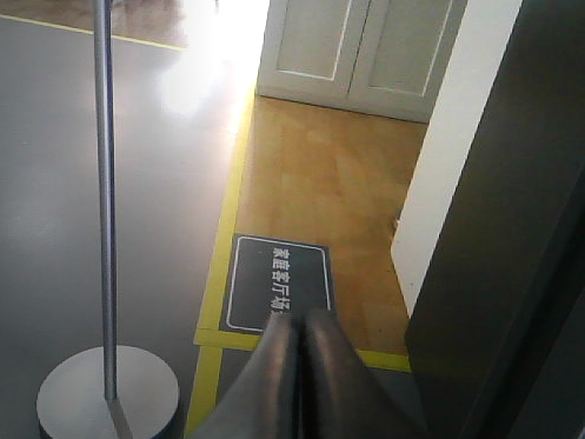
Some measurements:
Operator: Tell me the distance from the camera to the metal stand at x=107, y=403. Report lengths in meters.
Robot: 1.25
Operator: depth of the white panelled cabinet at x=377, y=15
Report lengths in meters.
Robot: 2.95
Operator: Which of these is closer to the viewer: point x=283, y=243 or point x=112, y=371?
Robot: point x=112, y=371
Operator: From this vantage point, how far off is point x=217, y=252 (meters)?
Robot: 1.84
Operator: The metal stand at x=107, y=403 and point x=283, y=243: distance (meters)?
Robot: 0.83
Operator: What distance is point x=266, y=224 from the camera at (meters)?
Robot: 2.03
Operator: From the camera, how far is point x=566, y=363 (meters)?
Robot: 0.38
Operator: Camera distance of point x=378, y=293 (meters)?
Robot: 1.78
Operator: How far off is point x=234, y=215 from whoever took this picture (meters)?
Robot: 2.04
